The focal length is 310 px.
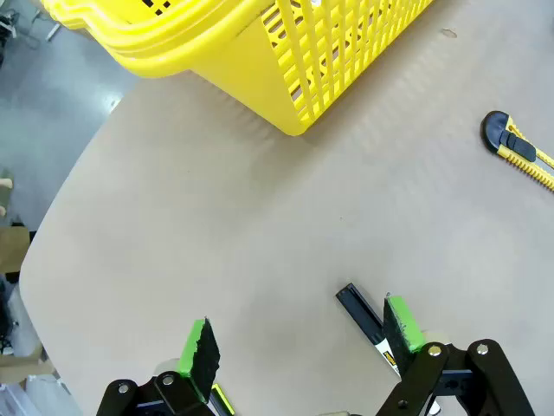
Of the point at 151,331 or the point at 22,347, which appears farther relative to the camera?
the point at 22,347

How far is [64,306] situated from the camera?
317 mm

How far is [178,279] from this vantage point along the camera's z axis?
274mm

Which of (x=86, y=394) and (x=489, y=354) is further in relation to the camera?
(x=86, y=394)

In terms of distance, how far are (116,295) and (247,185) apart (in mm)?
182

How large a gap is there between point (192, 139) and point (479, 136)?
0.26 m

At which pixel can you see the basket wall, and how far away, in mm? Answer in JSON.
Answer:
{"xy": [259, 61], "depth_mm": 125}

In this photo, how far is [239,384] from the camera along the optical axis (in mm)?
247

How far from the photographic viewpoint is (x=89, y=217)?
0.32 meters

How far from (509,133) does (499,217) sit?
0.229ft

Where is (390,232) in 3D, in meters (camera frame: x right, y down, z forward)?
(0.088, 0.016, 0.230)

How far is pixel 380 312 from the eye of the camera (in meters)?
0.23

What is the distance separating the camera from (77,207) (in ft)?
1.06

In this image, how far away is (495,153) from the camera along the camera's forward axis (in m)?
0.21

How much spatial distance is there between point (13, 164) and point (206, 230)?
8.143 ft

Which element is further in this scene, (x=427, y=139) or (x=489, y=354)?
(x=427, y=139)

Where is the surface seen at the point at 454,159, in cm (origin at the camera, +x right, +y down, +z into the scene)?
(14.4, -4.2, 22.1)

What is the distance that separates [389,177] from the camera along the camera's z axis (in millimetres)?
235
